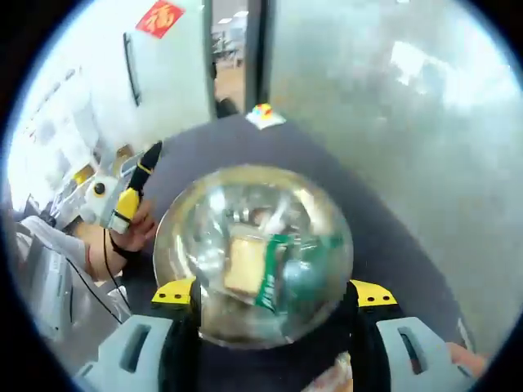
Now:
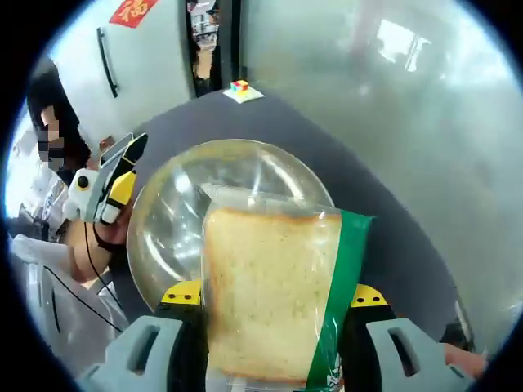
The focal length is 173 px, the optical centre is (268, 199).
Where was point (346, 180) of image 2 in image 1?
[359, 206]
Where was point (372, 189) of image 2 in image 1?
[383, 215]
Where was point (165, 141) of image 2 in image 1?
[189, 159]
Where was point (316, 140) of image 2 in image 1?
[333, 168]
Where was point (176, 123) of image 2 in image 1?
[199, 142]
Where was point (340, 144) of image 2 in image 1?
[355, 171]
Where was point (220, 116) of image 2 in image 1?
[242, 139]
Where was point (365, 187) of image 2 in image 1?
[377, 213]
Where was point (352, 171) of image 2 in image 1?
[366, 198]
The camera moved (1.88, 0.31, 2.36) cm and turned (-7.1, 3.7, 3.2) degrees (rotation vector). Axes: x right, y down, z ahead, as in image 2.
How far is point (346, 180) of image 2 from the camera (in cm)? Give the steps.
Same point in image 1: (359, 206)
Lens distortion: too large to triangulate
Depth by eye ≈ 37.1 cm
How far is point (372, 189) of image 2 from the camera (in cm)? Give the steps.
Same point in image 1: (383, 215)
Lens distortion: too large to triangulate
Depth by eye ≈ 36.7 cm
